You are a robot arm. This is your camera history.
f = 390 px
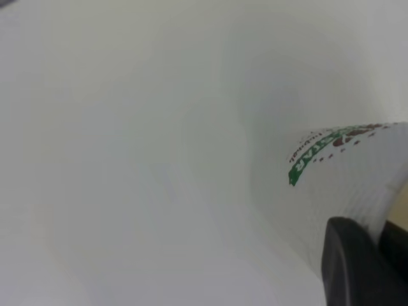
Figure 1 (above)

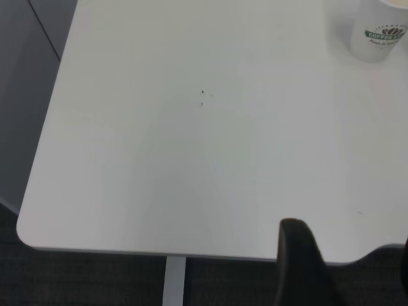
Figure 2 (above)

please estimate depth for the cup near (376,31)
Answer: 51.9 cm
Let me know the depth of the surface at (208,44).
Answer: 60.0 cm
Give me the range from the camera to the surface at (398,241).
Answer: 46.1 cm
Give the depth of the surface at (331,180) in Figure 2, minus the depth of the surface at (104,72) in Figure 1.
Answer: 11.2 cm
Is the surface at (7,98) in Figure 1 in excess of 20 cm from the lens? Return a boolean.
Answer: true
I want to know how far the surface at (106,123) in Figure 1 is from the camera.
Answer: 38.4 cm
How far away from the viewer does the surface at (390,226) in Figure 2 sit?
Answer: 47.0 cm
